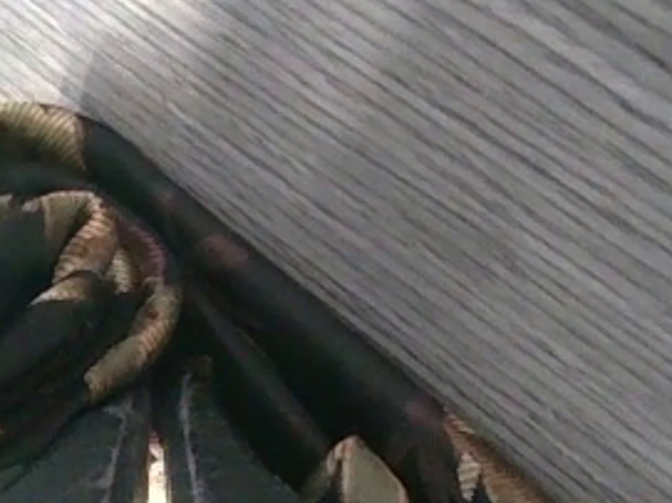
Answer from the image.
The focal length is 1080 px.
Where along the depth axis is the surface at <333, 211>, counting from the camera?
Measured from the camera, the surface at <333, 211> is 12.3 cm away.
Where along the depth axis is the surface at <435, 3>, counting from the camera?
Measured from the camera, the surface at <435, 3> is 10.4 cm away.
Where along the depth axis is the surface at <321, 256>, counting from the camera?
Measured from the camera, the surface at <321, 256> is 12.8 cm away.
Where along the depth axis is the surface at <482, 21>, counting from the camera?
Measured from the camera, the surface at <482, 21> is 10.2 cm away.
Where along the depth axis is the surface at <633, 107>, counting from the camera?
Measured from the camera, the surface at <633, 107> is 9.8 cm away.
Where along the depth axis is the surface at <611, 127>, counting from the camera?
Measured from the camera, the surface at <611, 127> is 10.0 cm away.
